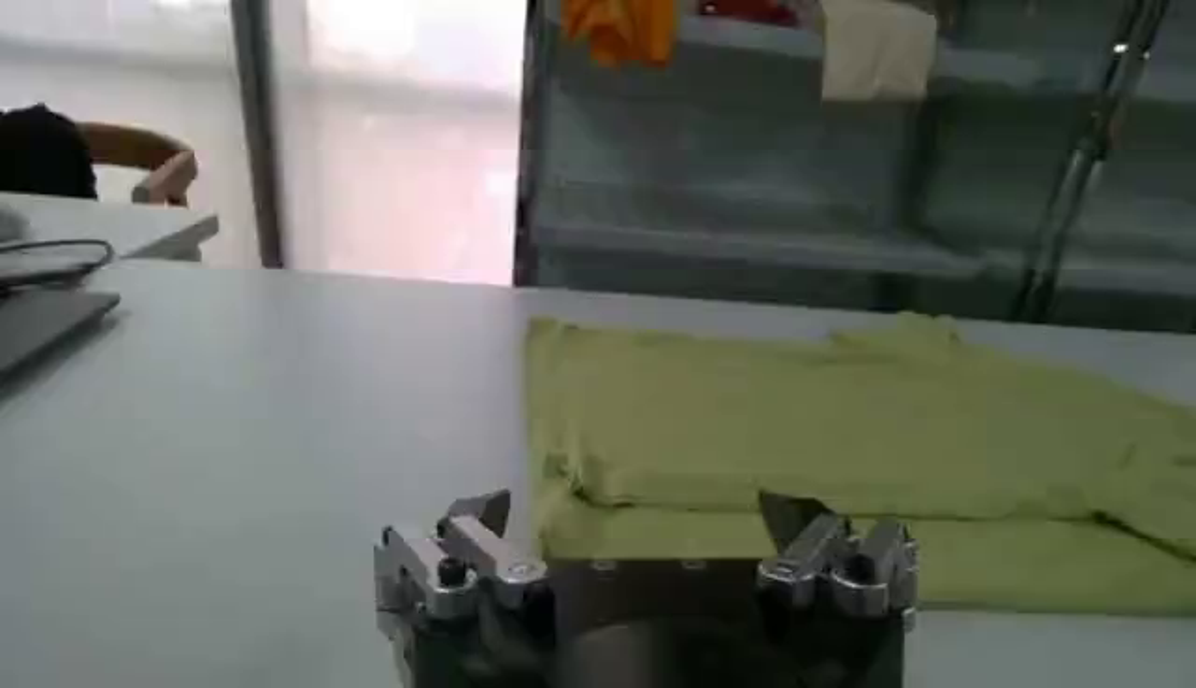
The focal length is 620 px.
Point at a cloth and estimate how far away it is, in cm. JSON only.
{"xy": [632, 40], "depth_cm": 98.9}
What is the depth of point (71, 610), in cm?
22.4
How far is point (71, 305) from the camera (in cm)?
43.0
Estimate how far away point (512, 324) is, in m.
0.516
